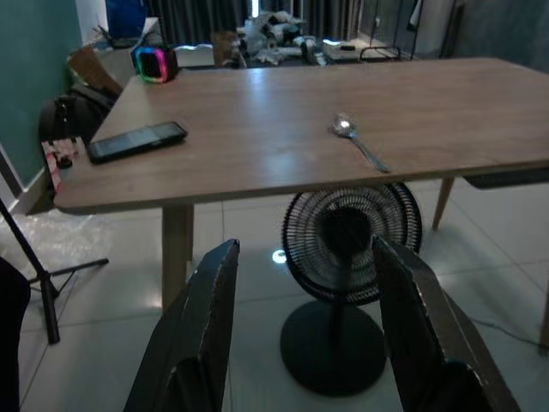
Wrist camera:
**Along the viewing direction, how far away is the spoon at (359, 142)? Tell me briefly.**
Roughly 0.563 m.

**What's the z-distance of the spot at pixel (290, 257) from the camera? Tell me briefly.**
Roughly 0.743 m from the viewpoint.

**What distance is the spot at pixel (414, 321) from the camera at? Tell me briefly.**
I'd say 0.075 m.

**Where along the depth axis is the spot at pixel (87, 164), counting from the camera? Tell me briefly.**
0.512 m.

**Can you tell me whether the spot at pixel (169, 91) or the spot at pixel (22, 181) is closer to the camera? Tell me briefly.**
It looks like the spot at pixel (169, 91) is nearer.

